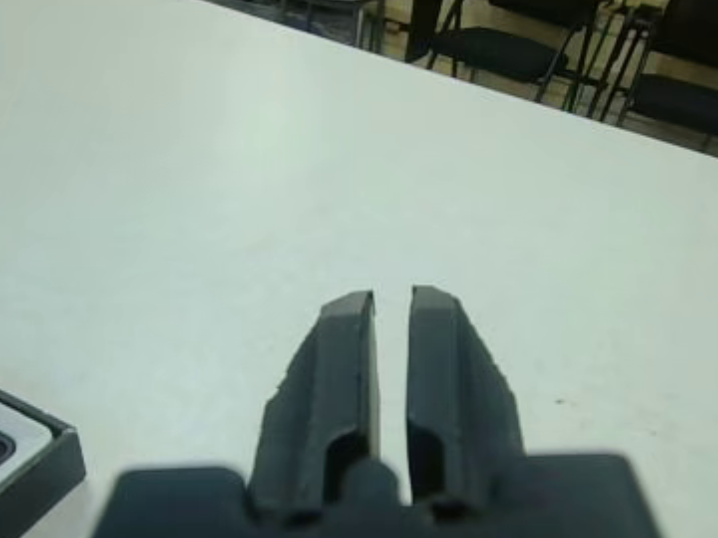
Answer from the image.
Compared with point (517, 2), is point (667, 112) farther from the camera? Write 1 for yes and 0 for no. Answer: 0
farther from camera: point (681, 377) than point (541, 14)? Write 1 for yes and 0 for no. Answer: 0
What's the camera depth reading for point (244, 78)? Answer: 0.51m
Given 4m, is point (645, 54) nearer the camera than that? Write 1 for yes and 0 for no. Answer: 1
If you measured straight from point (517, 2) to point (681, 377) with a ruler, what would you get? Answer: 2.59m
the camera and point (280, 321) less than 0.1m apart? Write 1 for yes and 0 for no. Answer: 0
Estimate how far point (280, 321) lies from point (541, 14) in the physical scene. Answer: 2.61m
